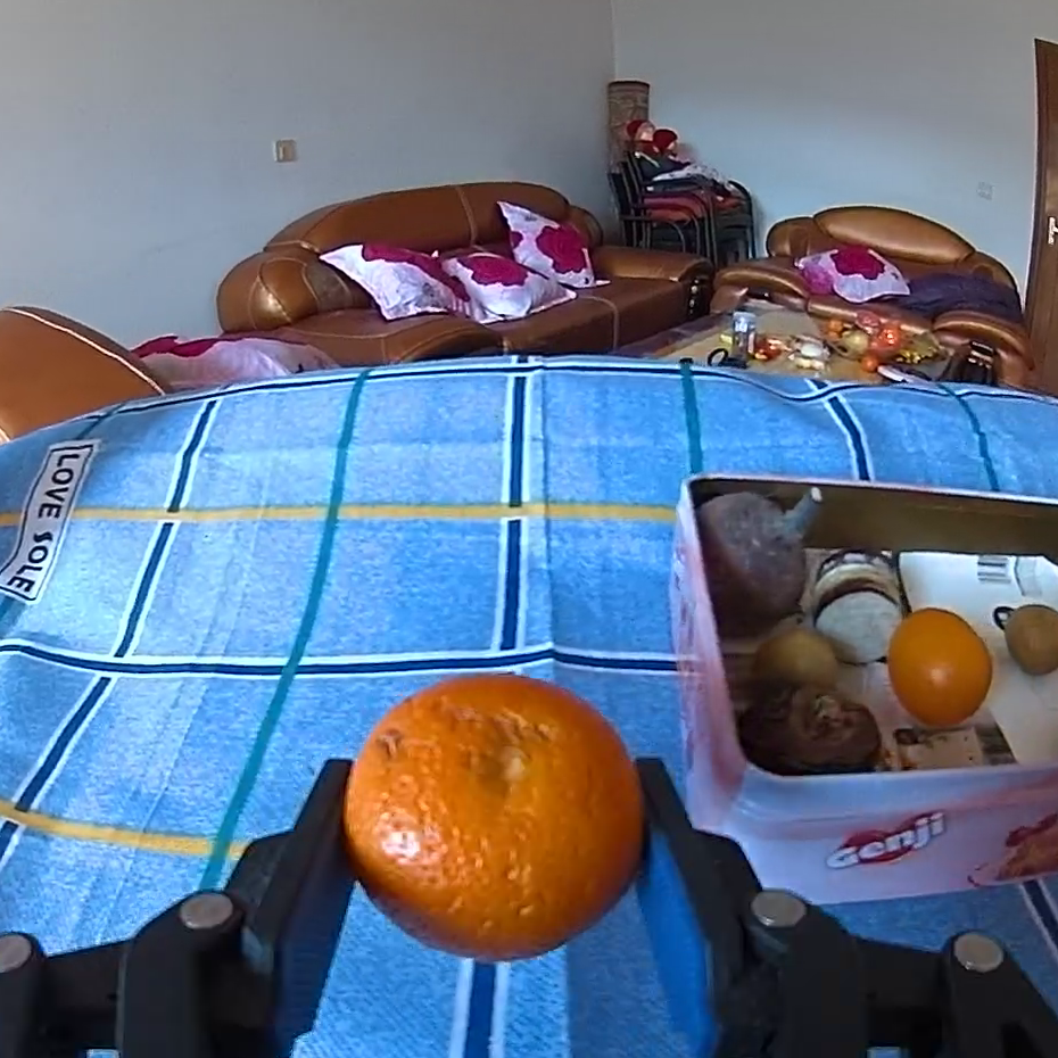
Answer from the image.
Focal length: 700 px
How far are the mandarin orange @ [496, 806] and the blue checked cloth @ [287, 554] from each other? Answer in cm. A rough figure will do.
about 22 cm
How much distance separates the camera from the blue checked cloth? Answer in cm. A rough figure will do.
about 29 cm
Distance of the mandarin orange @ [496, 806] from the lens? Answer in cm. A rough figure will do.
about 9 cm
